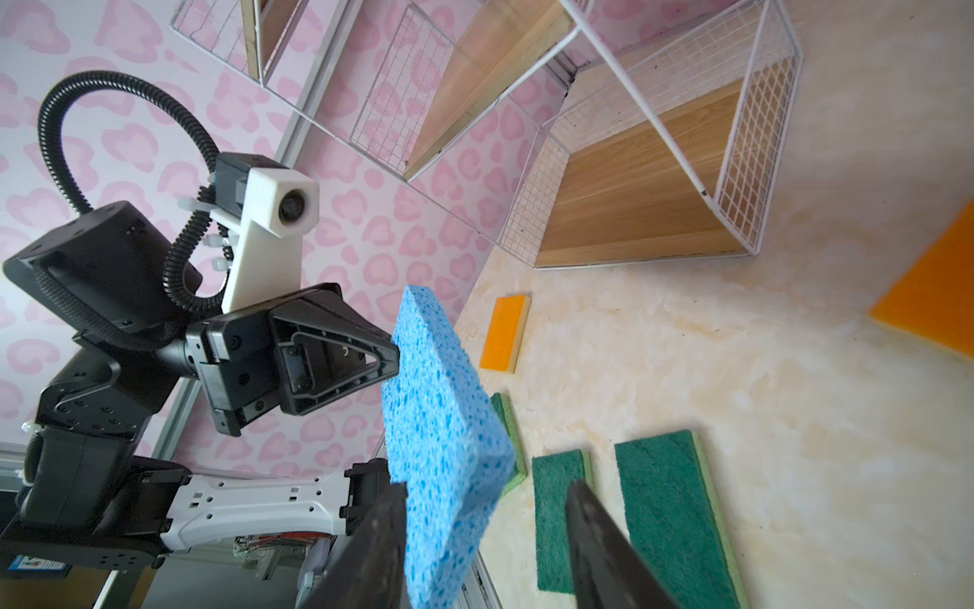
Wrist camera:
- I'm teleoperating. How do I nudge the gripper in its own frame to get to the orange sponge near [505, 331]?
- right by 0.038 m, down by 0.187 m, forward by 0.400 m
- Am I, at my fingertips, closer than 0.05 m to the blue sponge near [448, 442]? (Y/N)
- Y
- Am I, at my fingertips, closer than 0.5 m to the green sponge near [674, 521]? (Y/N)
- Y
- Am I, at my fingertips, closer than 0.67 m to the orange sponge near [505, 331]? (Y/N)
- Y
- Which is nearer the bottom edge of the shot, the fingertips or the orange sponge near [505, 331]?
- the fingertips
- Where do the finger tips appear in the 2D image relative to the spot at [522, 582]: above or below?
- above
